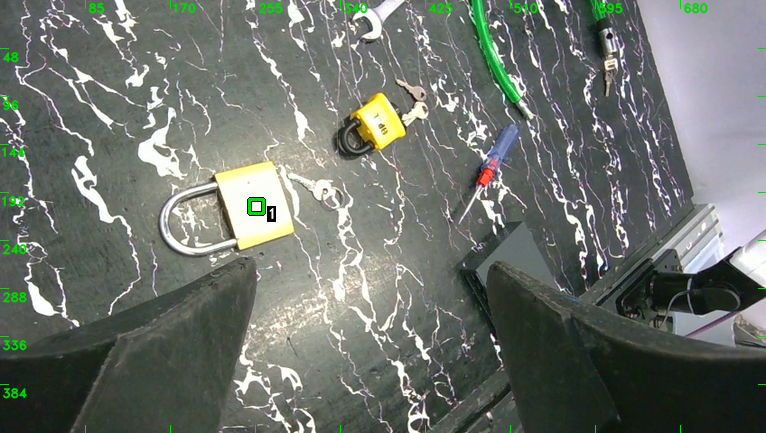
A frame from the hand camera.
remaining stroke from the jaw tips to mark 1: 137 mm
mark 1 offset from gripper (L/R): left 98 mm
